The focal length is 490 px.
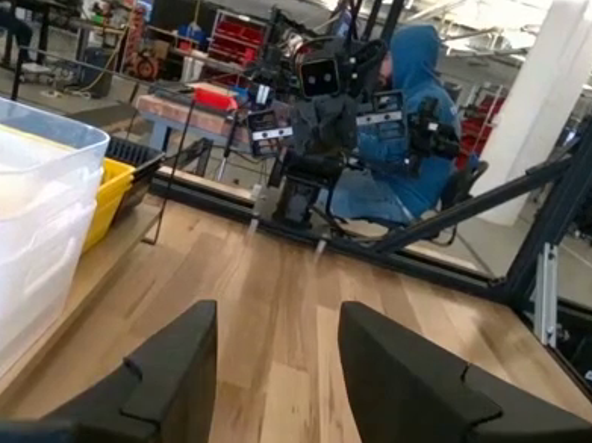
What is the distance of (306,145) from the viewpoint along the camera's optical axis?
0.642m

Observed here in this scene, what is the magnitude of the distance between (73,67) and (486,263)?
3.402 m

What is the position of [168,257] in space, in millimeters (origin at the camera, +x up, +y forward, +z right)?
(-42, 559, -149)

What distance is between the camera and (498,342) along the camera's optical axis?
0.643 m

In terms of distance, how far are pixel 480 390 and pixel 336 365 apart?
40.8cm

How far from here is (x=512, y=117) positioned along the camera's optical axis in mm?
3337

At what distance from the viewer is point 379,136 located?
0.591m

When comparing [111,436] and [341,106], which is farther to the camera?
[341,106]

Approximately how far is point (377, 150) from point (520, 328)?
343 mm

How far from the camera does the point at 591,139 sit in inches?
28.33

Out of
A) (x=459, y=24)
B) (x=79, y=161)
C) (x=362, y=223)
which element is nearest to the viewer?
(x=79, y=161)

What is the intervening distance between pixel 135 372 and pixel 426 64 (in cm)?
64.5

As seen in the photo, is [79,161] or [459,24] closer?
[79,161]

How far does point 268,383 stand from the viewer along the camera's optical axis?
1.310 ft

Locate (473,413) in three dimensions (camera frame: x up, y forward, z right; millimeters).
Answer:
(-24, 62, 22)

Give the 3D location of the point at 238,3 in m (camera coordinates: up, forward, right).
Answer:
(1.493, 3.385, -0.401)

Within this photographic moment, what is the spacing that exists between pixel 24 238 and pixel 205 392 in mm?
194

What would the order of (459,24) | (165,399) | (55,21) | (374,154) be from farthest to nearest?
1. (459,24)
2. (55,21)
3. (374,154)
4. (165,399)

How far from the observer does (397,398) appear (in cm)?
7.8

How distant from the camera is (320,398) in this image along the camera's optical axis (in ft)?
1.324

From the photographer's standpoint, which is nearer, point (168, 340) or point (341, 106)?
point (168, 340)

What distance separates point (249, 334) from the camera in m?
0.459

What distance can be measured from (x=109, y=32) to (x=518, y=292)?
351.9cm
